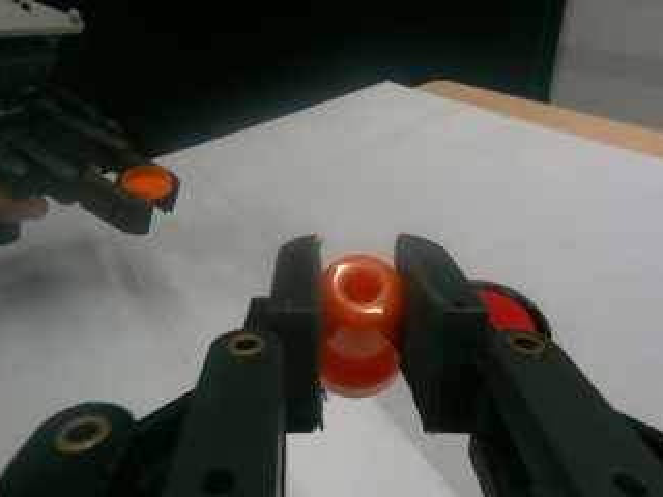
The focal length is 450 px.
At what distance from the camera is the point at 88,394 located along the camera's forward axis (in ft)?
0.78

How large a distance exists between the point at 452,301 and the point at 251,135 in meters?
0.47

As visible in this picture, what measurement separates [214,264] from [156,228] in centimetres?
8.3

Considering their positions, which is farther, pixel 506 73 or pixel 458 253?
pixel 506 73

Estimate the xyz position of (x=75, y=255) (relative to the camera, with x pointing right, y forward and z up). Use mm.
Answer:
(-203, 349, -6)

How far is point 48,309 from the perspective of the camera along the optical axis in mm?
300

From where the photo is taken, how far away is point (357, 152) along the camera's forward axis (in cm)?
44.5

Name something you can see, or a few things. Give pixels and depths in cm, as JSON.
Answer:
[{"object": "small orange bottle", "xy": [359, 319], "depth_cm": 9.0}]

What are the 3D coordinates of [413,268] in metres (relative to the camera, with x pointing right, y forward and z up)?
(0.016, 0.086, -0.004)

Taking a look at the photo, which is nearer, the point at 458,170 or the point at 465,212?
the point at 465,212

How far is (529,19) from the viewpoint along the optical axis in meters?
1.24

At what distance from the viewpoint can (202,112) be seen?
70.6 cm

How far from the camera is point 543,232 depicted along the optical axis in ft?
1.01

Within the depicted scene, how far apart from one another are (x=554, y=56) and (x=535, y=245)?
5.337 feet

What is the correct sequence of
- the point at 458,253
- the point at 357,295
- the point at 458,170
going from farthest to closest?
the point at 458,170 → the point at 458,253 → the point at 357,295

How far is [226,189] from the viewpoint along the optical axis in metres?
0.41

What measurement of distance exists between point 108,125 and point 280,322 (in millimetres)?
259

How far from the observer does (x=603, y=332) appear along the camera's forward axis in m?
0.23
